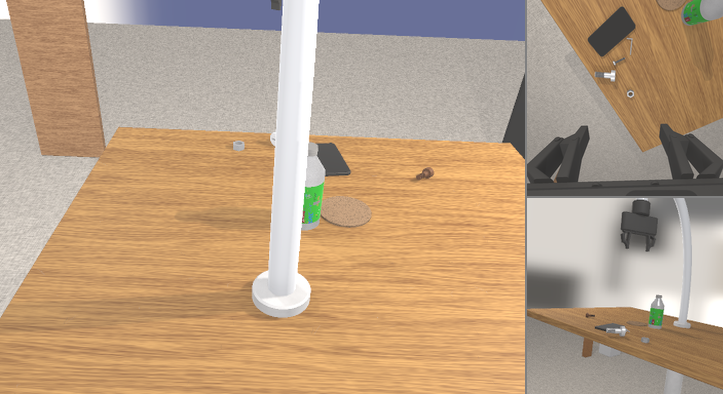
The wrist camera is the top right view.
What's the distance from my viewpoint to the hex key at (631, 44)? [centimeters] A rough figure will do. Don't use digits. Answer: Forty centimetres.
Range to the spot at pixel (665, 40)? [centimeters] A rough figure will do. Don't use digits. Answer: Forty centimetres.
Of the bottle at (701, 11) and the nut at (631, 95), which lies nearer to the camera? Answer: The bottle.
If you measured straight from the bolt at (606, 75) to the hex key at (631, 44) with a ruler, what would you get? [centimeters] A rough figure will do. Don't use digits. Answer: Thirteen centimetres.
